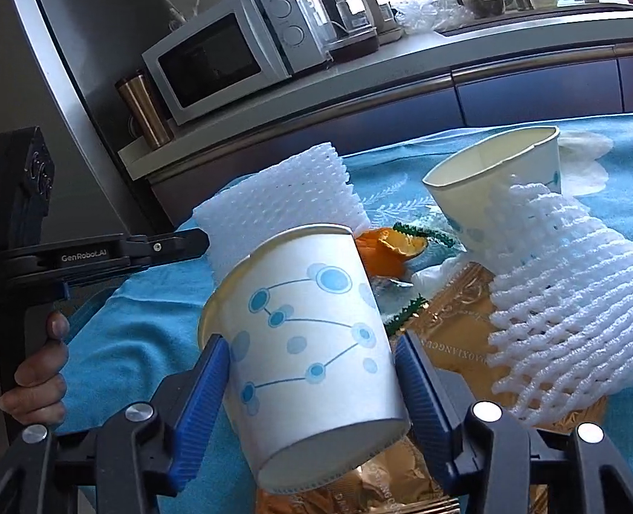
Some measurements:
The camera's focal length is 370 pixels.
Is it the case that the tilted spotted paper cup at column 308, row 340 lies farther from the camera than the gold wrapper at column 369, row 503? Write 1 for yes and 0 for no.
0
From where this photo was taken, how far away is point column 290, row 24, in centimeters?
I'd say 72.2cm.
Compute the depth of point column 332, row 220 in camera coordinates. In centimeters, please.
Point column 332, row 220 sits about 24.1cm away.
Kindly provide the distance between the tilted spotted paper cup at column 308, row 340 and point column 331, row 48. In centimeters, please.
About 85.7cm, straight-line.
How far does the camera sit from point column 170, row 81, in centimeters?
I'd say 85.8cm.
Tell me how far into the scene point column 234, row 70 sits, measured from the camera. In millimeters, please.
It's 802mm away.
